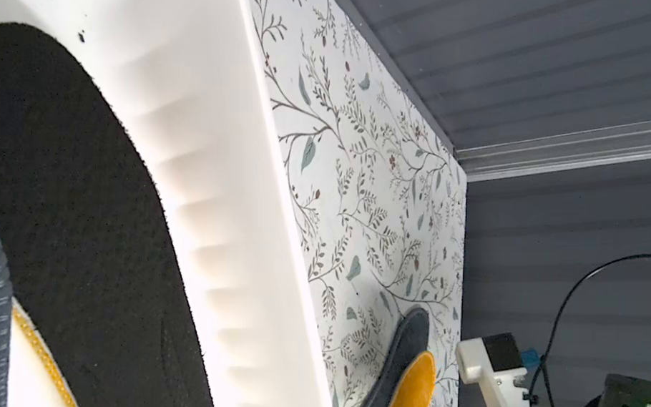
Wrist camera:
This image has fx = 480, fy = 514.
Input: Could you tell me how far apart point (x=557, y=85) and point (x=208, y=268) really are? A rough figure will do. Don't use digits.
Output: fifty-six centimetres
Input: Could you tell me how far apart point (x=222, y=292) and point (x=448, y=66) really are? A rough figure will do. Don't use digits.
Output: forty-eight centimetres
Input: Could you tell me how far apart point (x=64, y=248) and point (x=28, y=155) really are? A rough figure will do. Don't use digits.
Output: three centimetres
